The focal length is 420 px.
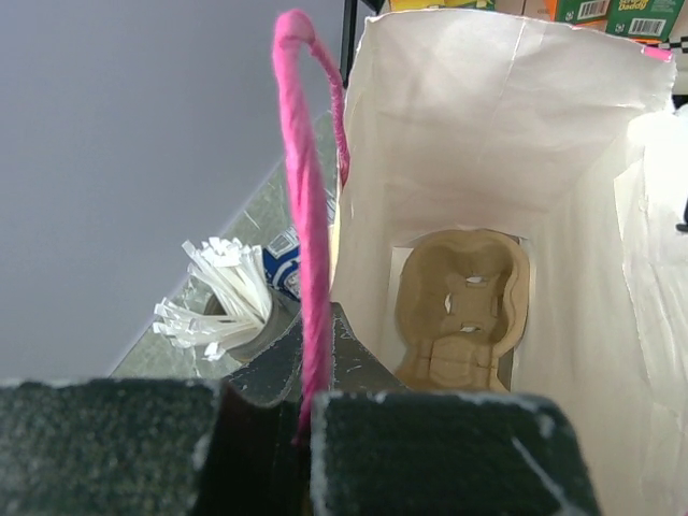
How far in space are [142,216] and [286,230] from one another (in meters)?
0.242

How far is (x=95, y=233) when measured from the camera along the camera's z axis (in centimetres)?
63.0

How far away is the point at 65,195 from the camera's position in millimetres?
572

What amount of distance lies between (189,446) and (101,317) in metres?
0.776

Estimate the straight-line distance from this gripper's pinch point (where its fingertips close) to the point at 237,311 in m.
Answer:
0.464

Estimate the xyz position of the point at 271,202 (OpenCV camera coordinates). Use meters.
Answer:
(-0.147, -0.120, 0.868)

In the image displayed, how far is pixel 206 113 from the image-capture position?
0.716 meters

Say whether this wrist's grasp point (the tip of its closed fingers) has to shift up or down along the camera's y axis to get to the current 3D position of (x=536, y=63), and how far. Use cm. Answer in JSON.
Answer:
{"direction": "up", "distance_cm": 9.7}

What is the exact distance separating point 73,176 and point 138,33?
215mm

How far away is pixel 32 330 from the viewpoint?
1.986 ft

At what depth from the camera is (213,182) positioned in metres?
0.790

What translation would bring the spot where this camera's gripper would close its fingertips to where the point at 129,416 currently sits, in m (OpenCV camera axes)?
(-0.011, -0.006, -0.117)

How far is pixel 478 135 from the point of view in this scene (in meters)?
0.205

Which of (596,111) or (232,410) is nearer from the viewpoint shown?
(232,410)

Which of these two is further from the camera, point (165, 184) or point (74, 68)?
point (165, 184)

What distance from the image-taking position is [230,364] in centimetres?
70.5

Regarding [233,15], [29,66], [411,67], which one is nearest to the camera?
[411,67]

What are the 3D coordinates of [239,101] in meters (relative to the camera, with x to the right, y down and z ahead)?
(-0.189, -0.290, 0.765)

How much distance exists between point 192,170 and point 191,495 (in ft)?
2.530

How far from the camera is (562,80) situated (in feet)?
0.566

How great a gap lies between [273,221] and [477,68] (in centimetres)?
69.6

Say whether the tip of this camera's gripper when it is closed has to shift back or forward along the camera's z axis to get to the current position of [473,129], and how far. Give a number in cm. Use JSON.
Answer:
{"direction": "forward", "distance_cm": 5.2}

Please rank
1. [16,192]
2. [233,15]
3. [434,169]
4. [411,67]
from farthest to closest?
[233,15], [16,192], [434,169], [411,67]

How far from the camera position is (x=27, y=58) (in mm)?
479

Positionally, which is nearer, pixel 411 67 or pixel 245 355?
pixel 411 67

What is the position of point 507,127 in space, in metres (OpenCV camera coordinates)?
(0.078, -0.063, 0.197)

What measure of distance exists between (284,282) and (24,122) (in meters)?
0.403
